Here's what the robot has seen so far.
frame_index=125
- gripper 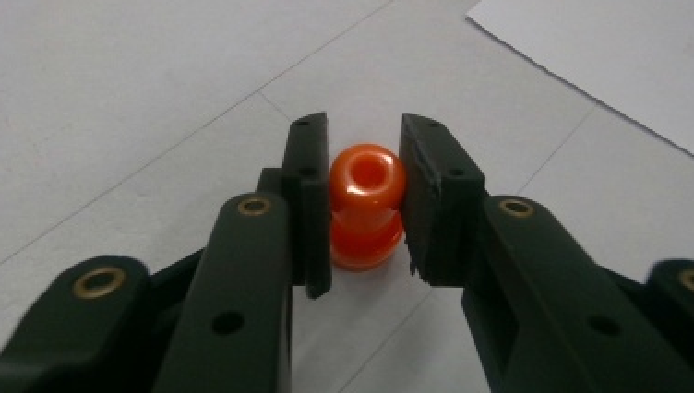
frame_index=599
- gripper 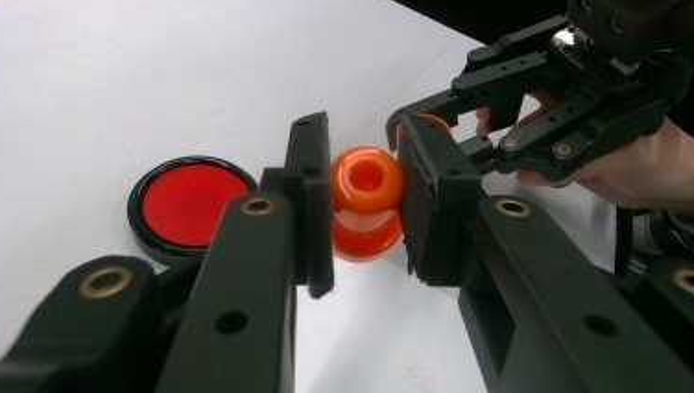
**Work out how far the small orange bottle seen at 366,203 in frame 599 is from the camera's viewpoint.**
About 100 mm.

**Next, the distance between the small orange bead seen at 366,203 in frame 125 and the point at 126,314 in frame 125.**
About 59 mm.

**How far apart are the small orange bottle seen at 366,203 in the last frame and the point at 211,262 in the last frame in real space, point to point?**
About 47 mm.

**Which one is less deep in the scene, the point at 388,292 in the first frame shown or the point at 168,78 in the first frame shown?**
The point at 388,292 in the first frame shown.

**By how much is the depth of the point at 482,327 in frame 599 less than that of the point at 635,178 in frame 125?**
60 mm.

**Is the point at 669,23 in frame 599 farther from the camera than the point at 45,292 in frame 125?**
Yes.

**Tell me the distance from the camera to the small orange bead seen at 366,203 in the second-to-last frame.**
About 100 mm.

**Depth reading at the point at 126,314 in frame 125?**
About 55 mm.

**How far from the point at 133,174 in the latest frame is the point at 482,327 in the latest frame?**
About 211 mm.

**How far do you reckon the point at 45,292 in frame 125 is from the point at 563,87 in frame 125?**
About 169 mm.

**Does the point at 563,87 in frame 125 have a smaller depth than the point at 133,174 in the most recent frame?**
Yes.

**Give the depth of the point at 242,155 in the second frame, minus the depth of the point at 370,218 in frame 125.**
152 mm.

